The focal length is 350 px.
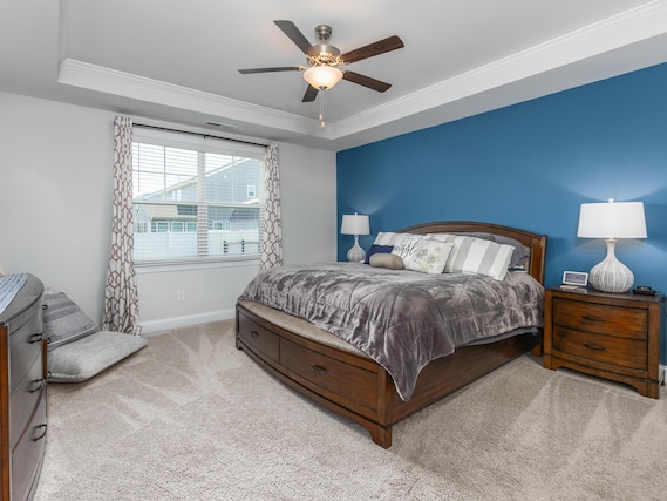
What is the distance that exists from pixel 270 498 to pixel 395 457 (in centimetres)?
64

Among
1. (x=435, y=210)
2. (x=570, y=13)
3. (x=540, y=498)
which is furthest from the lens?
(x=435, y=210)

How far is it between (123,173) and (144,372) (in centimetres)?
206

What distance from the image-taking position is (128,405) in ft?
7.23

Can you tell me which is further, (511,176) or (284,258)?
(284,258)

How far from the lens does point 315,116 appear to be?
449 cm

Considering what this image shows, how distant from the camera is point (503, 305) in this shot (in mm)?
2633

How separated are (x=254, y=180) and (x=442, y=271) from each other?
2809mm

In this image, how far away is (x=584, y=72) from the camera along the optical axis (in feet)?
9.40

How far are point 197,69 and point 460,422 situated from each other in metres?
3.42

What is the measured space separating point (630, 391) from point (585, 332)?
44 cm

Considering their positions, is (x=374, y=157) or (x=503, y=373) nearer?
(x=503, y=373)

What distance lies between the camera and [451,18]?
2.45m

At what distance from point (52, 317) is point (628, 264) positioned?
4.66 m

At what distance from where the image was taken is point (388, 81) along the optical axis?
135 inches

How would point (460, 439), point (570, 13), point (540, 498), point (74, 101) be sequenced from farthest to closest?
1. point (74, 101)
2. point (570, 13)
3. point (460, 439)
4. point (540, 498)

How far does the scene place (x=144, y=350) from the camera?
3.21 m

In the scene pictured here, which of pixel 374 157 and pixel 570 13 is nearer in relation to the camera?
pixel 570 13

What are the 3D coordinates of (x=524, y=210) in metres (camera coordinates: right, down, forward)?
(1.87, -0.39, 3.53)

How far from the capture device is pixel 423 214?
4.41 m

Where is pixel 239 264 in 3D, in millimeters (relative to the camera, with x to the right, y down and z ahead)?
(-1240, 186, 4583)

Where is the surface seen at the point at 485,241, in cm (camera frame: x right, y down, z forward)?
(137, -8, 324)

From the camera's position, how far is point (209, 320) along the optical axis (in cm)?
429
